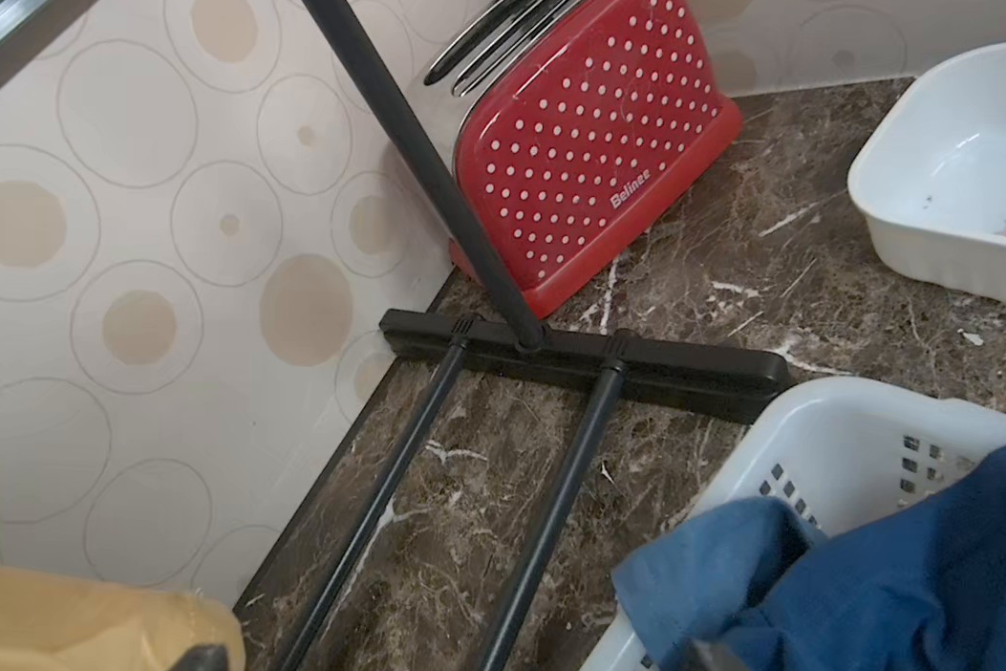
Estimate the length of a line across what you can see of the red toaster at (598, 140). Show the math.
Physical size ~ 23.1 cm
Edge pixels: (489, 8), (660, 214)
Apparent size = sqrt((660 - 489)**2 + (214 - 8)**2) = 268 px
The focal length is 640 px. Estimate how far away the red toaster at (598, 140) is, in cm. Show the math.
Depth = focal length * physical size / apparent size = 640 * 23.1 / 268 = 55.2 cm
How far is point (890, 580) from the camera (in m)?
0.24
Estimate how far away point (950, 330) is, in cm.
40.2
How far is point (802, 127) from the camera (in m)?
0.58
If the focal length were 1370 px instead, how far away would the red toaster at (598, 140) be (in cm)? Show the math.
Depth = focal length * physical size / apparent size = 1370 * 23.1 / 268 = 118.1 cm
